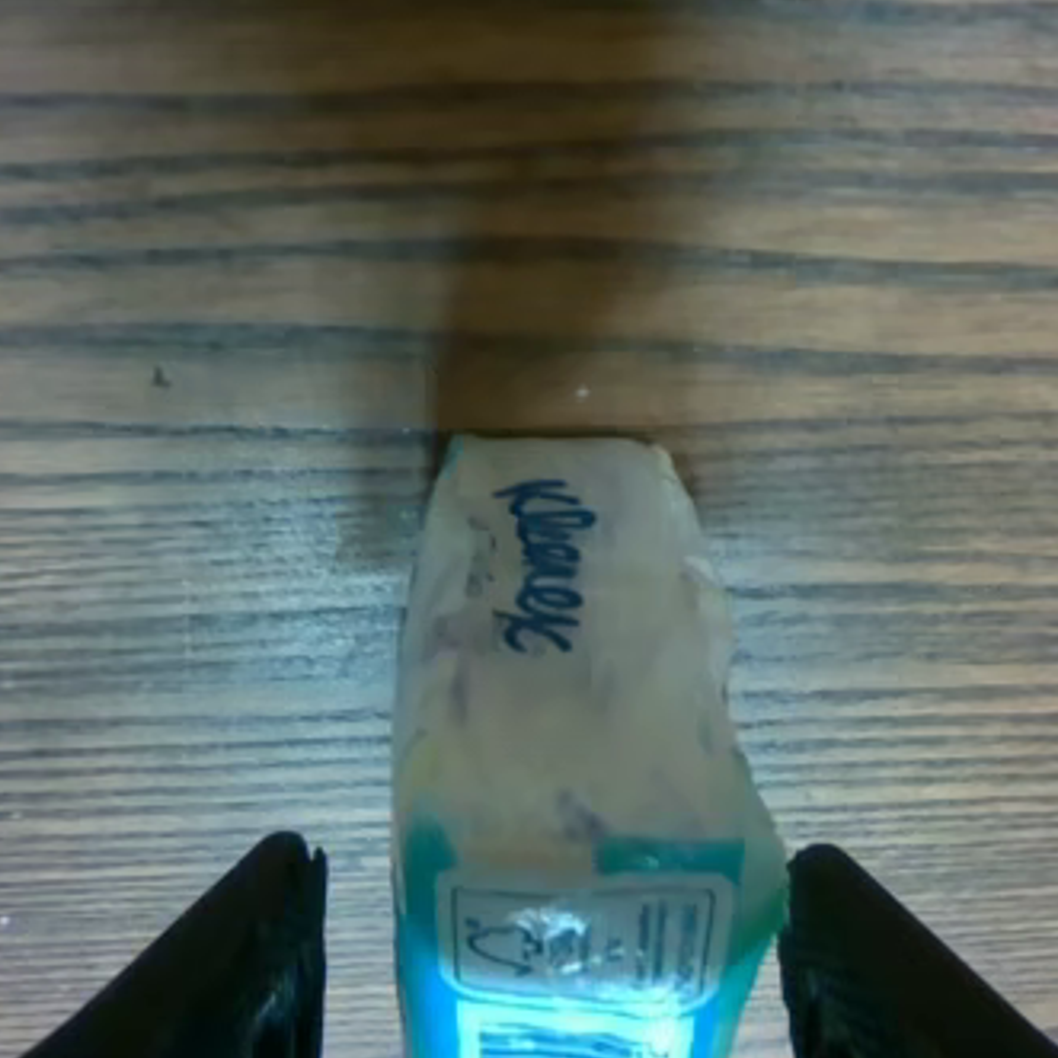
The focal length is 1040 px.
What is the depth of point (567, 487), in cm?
10.0
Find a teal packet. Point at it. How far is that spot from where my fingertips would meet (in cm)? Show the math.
Where the fingertips would meet: pixel (580, 894), depth ~ 9.5 cm
Teal packet: pixel (586, 851), depth ~ 7.2 cm
Forward = object depth - fingertip depth = 7.2 - 9.5 = -2.3 cm
Right of the fingertips ~ 0.0 cm
Down from the fingertips ~ -1.1 cm
Distance = sqrt(forward**2 + right**2 + down**2) = sqrt((-2.3)**2 + 0.0**2 + (-1.1)**2) = 2.5 cm
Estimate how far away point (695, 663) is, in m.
0.086
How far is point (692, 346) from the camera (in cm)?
10.3
